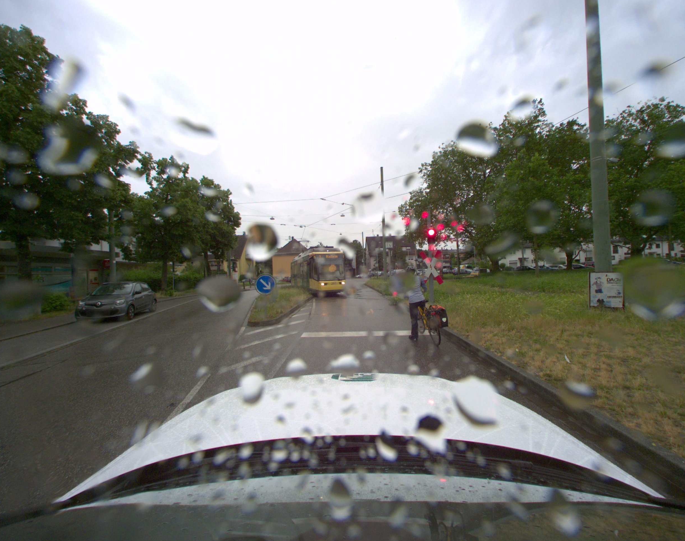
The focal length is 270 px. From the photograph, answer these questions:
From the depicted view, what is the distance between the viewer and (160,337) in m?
7.56

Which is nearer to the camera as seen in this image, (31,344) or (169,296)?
(31,344)

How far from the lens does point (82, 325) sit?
10.0m

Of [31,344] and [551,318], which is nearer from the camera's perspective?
[551,318]

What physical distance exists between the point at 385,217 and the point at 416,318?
21360 mm

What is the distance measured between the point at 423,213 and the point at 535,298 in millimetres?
23815

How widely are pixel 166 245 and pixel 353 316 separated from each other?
64.6ft

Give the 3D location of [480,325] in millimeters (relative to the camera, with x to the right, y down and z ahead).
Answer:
(3304, 1306, 6342)

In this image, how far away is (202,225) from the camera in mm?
27481

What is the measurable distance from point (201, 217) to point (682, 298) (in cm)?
2809

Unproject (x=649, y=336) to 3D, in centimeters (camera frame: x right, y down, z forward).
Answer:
(571, 120, 485)

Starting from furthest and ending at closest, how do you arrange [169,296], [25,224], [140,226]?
[169,296] → [140,226] → [25,224]

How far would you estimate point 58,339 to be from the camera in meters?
8.05

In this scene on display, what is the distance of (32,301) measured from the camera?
42.3 ft

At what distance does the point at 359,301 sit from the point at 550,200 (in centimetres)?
1653

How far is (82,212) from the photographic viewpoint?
1541 centimetres

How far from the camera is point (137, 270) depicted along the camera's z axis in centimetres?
3260

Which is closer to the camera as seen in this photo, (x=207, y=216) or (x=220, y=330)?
(x=220, y=330)

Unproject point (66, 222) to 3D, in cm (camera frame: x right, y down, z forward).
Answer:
(-1321, -226, 1337)

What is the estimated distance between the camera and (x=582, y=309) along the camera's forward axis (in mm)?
6674

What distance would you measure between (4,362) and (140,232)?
17.5m

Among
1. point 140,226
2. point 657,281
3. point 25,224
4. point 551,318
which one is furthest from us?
point 140,226

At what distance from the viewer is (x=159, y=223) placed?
21825mm
